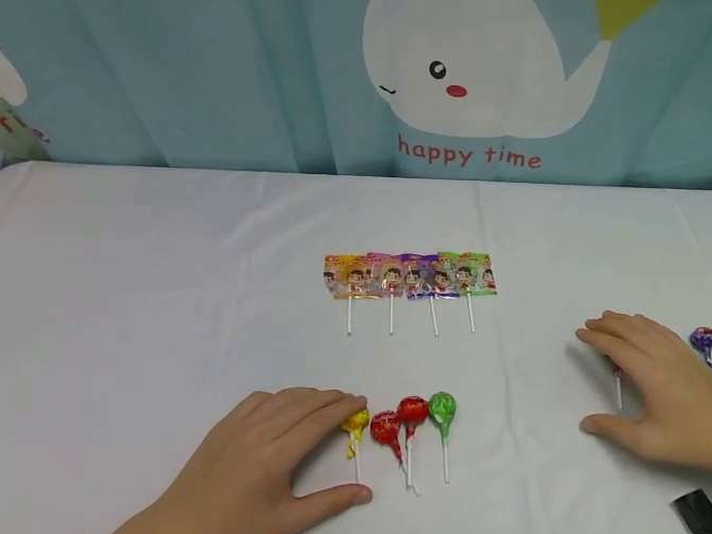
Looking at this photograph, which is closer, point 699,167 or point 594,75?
point 594,75

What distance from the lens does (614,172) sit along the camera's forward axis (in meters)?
0.604

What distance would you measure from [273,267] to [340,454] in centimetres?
23.2

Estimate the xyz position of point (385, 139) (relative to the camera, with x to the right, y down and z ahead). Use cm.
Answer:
(3.6, -17.6, 61.6)

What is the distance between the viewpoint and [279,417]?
1.344 feet

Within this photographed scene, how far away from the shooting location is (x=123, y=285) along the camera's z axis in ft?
1.860

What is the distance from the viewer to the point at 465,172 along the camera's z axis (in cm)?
62.5

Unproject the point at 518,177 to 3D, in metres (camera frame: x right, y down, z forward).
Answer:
(0.212, -0.132, 0.625)

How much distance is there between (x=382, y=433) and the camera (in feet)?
1.441

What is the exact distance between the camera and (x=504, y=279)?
0.541 meters

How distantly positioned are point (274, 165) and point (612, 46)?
42.8 cm

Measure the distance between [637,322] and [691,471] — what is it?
0.496 ft

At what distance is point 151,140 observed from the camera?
648mm

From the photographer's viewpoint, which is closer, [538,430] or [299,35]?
[538,430]

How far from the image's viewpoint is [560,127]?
0.534m

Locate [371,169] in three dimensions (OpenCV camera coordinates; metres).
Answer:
(0.020, -0.142, 0.660)

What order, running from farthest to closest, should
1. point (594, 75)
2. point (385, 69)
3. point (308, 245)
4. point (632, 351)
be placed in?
1. point (308, 245)
2. point (385, 69)
3. point (594, 75)
4. point (632, 351)

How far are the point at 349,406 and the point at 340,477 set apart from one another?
66 mm

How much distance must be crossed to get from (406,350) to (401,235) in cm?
16.1

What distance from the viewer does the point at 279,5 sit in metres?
0.477

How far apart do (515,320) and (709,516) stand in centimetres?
24.9

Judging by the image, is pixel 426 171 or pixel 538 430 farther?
pixel 426 171

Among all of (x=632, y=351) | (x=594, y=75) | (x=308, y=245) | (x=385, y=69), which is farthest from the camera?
(x=308, y=245)
